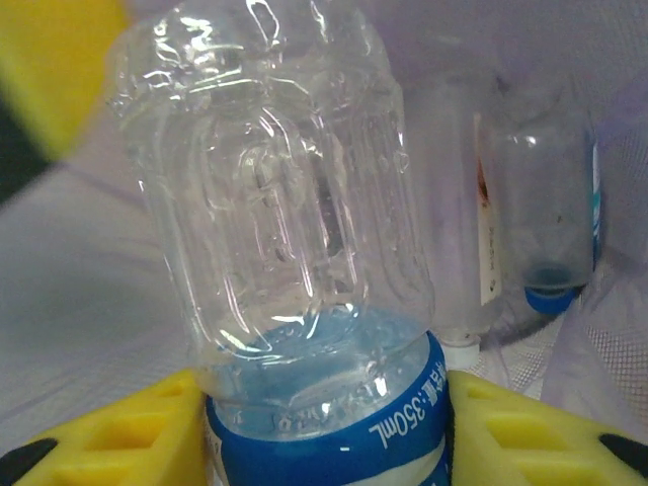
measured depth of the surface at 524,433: 6.3 cm.
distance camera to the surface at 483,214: 26.7 cm.
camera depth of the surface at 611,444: 6.0 cm.
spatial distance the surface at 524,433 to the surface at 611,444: 1.2 cm.
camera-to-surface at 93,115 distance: 9.0 cm.
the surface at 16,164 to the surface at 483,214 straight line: 25.3 cm.
